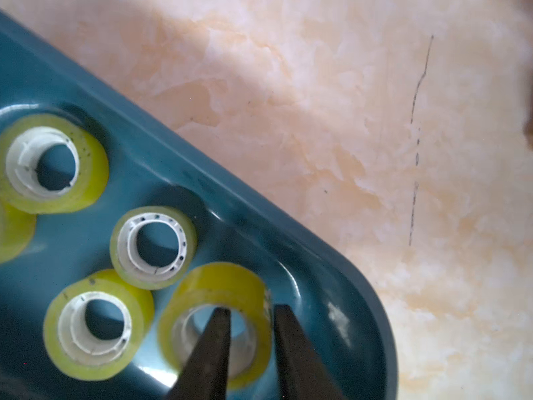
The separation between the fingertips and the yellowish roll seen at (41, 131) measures 0.14 metres.
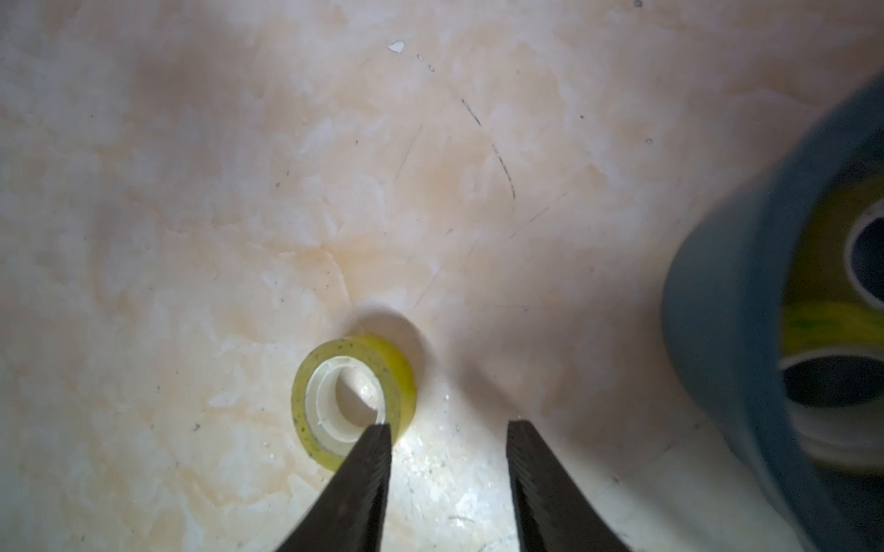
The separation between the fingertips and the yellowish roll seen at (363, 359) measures 0.04 metres.
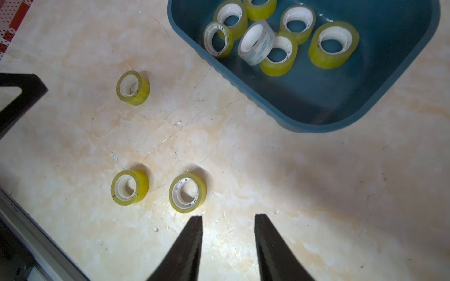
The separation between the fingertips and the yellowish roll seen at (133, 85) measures 0.27 metres.
